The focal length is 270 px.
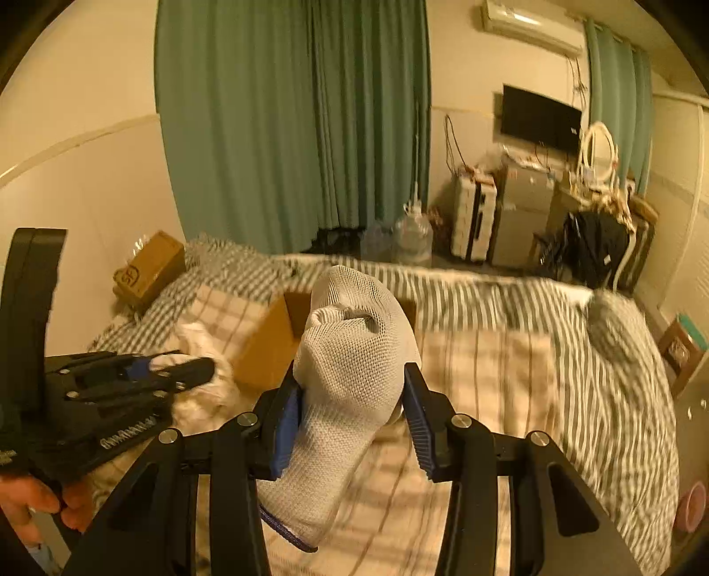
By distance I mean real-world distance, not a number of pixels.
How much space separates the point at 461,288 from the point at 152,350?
0.68 meters

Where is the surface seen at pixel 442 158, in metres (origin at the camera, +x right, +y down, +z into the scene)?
(0.709, -1.123, 1.931)

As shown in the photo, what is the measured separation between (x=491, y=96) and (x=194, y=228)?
7.241 ft

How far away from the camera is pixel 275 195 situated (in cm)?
158.1

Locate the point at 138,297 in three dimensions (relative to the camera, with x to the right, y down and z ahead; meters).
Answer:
(-0.521, 0.000, 0.509)

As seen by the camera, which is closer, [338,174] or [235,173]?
[235,173]

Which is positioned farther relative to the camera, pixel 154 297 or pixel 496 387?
pixel 154 297

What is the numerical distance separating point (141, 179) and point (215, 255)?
0.38 meters

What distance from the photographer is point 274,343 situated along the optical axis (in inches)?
16.52

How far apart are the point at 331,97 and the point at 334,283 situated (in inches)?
93.31

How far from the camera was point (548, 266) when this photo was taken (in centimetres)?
114.4

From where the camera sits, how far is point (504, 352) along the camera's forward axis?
0.39 m

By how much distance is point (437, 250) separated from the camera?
2.05 metres

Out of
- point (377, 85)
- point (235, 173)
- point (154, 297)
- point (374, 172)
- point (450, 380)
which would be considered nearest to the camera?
point (450, 380)

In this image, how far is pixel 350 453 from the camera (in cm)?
9.3

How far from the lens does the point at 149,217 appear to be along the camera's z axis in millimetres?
671

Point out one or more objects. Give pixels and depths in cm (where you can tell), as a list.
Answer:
- white mesh sock (350,363)
- oval mirror (598,151)
- wall-mounted dark screen (541,118): 140.3 cm
- white suitcase (474,217): 172.3 cm

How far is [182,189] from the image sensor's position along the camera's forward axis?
856mm
